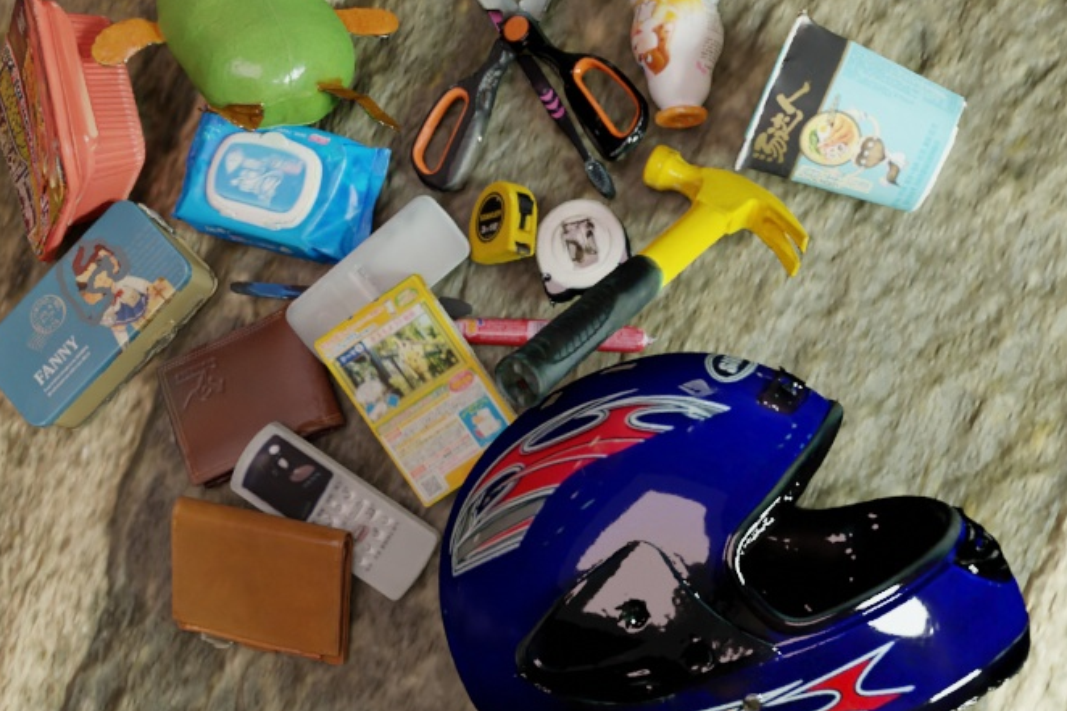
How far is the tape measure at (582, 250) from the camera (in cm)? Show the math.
Edges: (538, 270), (618, 219)
Actual size parallel to the image plane ≈ 6.5 cm
Size in pixels = √((618 - 538)² + (270 - 219)²) = 95 px
Focal length ≈ 1480 px
Distance = focal length × actual size / size in pixels = 1480 × 6.5 / 95 = 101.3 cm
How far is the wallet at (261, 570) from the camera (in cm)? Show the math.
Edges: (170, 563), (350, 597)
Actual size parallel to the image plane ≈ 12.8 cm
Size in pixels = √((350 - 170)² + (597 - 563)²) = 183 px
Distance = focal length × actual size / size in pixels = 1480 × 12.8 / 183 = 103.5 cm
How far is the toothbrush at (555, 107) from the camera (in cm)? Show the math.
Edges: (508, 13), (603, 197)
Actual size parallel to the image plane ≈ 14.8 cm
Size in pixels = √((603 - 508)² + (197 - 13)²) = 207 px
Distance = focal length × actual size / size in pixels = 1480 × 14.8 / 207 = 105.8 cm
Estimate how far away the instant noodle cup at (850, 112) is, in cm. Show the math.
Edges: (763, 88), (943, 166)
Actual size parallel to the image plane ≈ 12.6 cm
Size in pixels = √((943 - 763)² + (166 - 88)²) = 196 px
Distance = focal length × actual size / size in pixels = 1480 × 12.6 / 196 = 95.1 cm
